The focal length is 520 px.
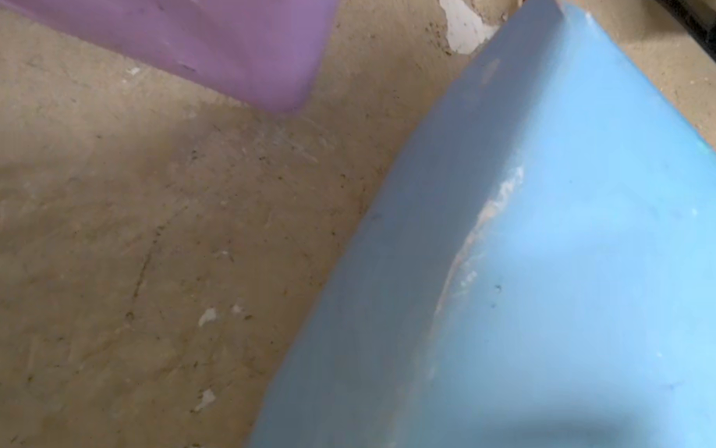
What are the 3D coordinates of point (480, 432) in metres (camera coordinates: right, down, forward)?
(0.021, 0.033, 0.086)

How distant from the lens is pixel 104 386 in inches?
5.72

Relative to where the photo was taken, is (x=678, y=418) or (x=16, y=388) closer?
(x=678, y=418)

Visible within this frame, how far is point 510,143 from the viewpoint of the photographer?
0.100 meters

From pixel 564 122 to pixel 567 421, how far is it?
5.5cm

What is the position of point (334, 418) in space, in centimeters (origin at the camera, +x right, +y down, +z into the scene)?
(-0.3, 3.2, 9.6)

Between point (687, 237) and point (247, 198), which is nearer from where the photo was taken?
point (687, 237)

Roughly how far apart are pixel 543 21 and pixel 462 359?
0.074m

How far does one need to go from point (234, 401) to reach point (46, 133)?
0.077m

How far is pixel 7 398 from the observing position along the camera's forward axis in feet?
0.460

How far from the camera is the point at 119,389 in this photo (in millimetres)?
146

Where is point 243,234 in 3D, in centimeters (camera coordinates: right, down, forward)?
(-3.0, 0.3, 16.0)

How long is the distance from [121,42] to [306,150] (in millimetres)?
50

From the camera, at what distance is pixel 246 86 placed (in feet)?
0.486

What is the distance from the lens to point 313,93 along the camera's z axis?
0.173 metres

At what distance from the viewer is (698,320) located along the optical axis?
10.4 centimetres

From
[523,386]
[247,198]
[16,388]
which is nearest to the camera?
[523,386]

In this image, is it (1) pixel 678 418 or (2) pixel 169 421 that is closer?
(1) pixel 678 418

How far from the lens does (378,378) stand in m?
0.090

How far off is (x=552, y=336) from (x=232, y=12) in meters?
0.089

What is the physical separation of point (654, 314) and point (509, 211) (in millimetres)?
41

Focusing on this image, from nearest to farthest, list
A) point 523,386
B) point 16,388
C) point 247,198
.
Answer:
point 523,386 < point 16,388 < point 247,198

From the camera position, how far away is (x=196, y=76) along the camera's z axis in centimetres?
15.2
